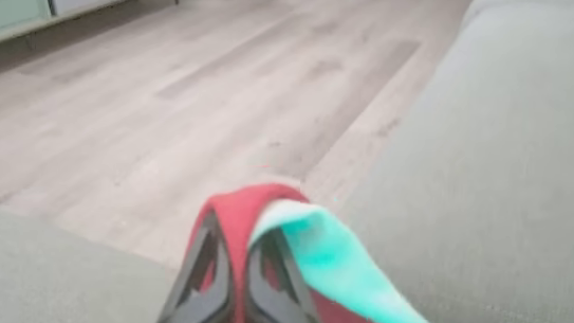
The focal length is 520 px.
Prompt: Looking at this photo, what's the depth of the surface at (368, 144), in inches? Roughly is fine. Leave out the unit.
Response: 58

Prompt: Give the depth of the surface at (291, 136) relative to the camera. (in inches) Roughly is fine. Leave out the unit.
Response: 60

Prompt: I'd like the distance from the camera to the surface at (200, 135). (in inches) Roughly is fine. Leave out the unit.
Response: 62

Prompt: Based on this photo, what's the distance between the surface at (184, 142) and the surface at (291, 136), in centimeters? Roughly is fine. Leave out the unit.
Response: 32

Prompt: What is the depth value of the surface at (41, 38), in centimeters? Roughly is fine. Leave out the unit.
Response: 257

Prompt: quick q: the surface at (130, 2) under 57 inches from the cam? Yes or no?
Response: no

